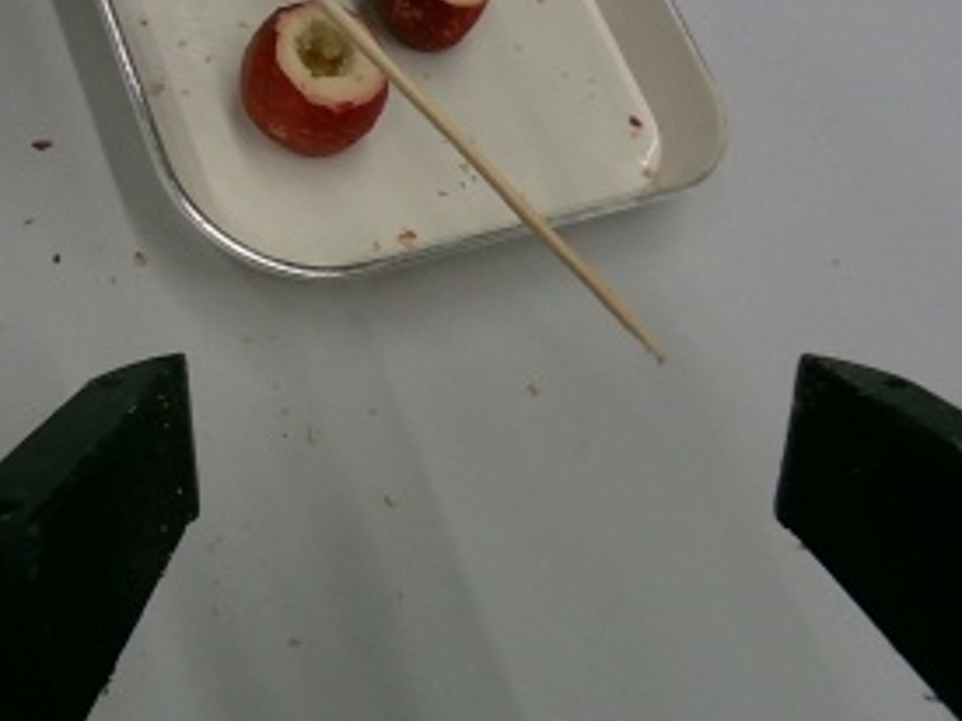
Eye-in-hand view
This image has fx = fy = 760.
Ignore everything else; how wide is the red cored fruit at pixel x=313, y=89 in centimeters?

2.8 centimeters

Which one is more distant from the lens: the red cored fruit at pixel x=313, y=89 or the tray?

the tray

